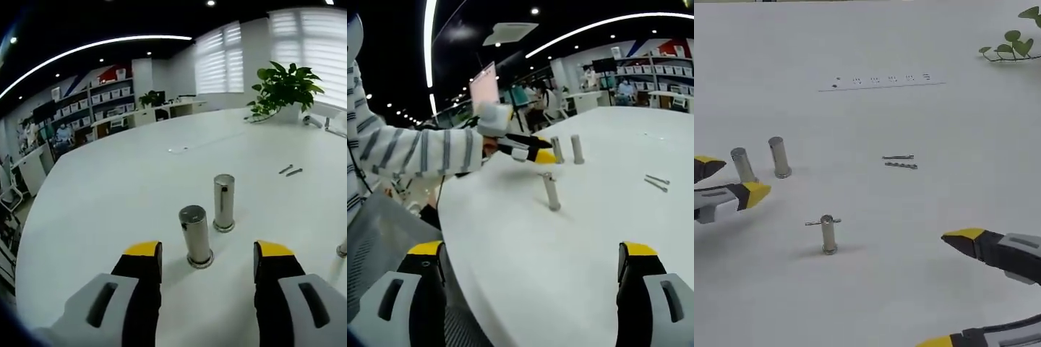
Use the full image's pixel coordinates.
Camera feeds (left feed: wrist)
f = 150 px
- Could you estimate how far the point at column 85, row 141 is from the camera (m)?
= 4.073
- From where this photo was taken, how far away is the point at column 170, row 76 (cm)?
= 473.7
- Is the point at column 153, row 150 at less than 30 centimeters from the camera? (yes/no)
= No.
